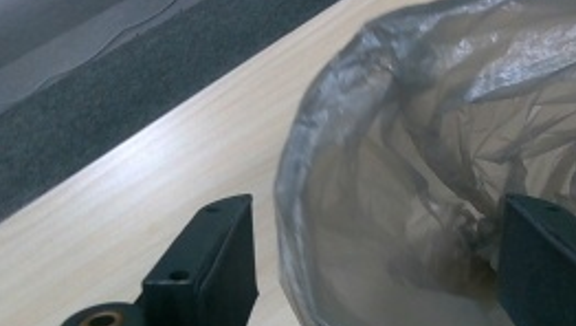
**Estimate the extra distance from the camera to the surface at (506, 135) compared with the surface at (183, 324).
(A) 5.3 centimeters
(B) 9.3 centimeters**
(B) 9.3 centimeters

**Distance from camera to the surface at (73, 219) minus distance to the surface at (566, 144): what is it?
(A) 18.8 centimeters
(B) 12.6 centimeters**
(A) 18.8 centimeters

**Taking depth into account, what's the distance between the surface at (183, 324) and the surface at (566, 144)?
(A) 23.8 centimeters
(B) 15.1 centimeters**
(B) 15.1 centimeters

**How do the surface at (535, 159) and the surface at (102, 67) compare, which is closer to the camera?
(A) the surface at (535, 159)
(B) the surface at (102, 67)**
(A) the surface at (535, 159)

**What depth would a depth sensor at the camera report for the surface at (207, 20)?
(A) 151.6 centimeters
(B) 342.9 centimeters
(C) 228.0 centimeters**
(A) 151.6 centimeters

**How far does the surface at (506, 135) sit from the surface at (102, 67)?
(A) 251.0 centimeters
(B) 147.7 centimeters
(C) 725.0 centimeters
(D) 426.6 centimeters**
(B) 147.7 centimeters

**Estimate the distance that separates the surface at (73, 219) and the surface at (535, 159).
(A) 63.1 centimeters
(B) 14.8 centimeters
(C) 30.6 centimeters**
(C) 30.6 centimeters

